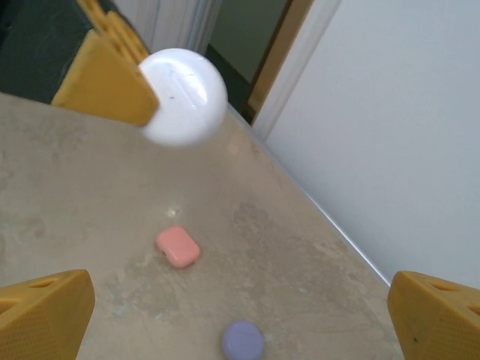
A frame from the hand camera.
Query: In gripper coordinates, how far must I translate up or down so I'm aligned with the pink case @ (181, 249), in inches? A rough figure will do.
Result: 8 down
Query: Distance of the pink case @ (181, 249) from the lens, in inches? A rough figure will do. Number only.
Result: 16
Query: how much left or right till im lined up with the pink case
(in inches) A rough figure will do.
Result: 3 left
